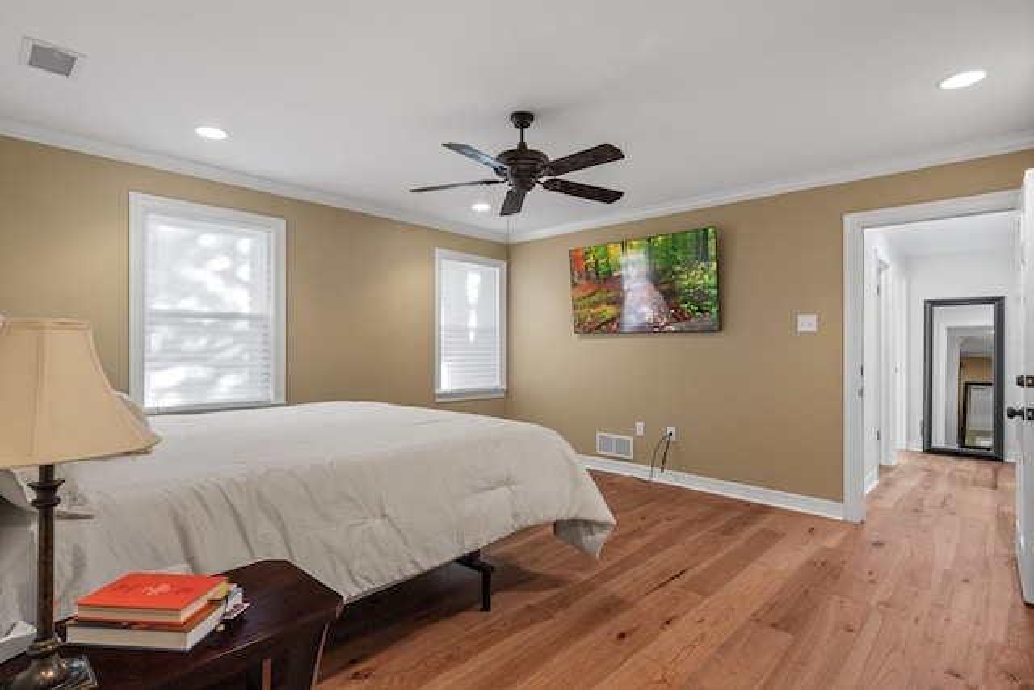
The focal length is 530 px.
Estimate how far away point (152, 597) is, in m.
1.04
